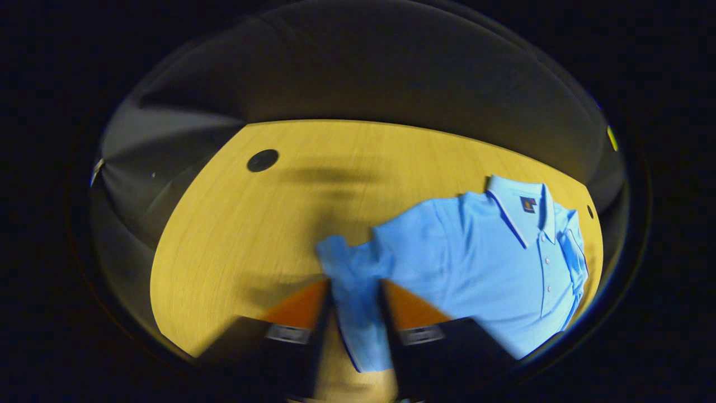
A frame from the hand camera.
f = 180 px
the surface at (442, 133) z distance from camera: 27.2 cm.
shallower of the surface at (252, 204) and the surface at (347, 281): The surface at (347, 281).
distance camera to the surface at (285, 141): 26.1 cm.
